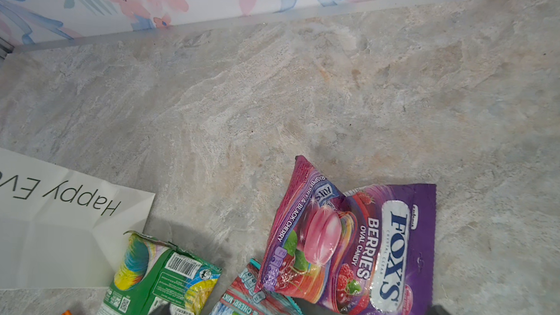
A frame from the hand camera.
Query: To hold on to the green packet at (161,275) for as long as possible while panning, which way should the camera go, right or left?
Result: left
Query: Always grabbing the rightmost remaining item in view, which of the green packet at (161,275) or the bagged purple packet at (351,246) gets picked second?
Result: the green packet
